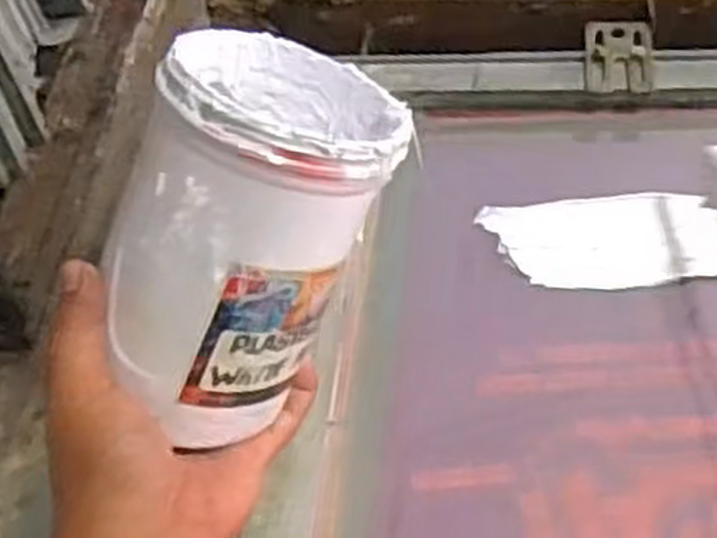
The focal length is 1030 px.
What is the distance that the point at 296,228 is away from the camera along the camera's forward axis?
0.43 meters

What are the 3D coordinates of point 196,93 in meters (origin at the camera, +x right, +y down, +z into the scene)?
(-0.055, -0.065, 0.403)

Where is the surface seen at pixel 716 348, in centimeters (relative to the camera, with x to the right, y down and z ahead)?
(22.3, 5.2, 62.8)

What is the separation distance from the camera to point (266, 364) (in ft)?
1.51

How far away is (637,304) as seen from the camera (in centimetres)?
66.2

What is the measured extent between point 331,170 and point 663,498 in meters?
0.29

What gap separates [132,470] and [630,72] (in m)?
0.48

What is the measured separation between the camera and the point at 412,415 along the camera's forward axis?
0.64m

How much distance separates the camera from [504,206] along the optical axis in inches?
28.57

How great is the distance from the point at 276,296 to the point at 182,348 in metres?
0.04

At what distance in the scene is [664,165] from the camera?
0.72 meters

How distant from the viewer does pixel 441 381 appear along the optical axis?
2.127 ft

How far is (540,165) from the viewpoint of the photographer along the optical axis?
0.74 metres

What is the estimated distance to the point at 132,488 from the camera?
43.3 centimetres

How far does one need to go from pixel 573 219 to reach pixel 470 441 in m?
0.18

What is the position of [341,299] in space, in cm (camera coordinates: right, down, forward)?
(-0.6, 1.9, 69.3)
